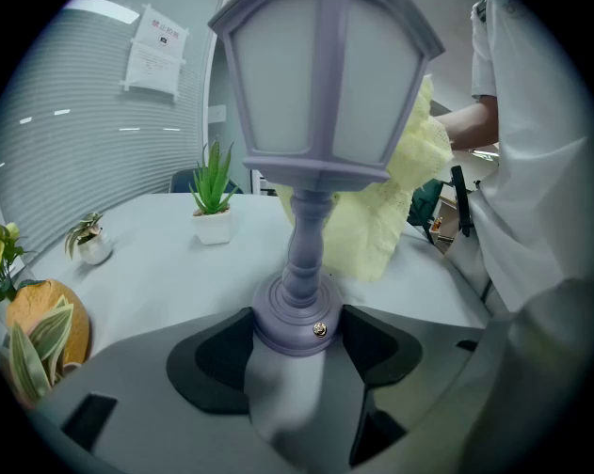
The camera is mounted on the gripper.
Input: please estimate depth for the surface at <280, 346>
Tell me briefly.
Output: Somewhere near 7.9 cm.
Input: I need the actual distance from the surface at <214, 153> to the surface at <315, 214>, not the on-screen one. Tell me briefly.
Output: Looks like 16.9 cm.
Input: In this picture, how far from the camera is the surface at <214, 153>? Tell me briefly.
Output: Depth: 14.5 cm.
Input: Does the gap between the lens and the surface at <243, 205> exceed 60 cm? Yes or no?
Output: No.
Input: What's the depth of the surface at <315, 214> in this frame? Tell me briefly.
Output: I'd estimate 5.6 cm.
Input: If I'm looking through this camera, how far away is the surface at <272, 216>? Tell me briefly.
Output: I'd say 27.9 cm.
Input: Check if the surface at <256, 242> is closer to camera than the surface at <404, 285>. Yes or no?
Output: No.
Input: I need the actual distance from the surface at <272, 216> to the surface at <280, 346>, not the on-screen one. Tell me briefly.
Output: Approximately 23.3 cm.
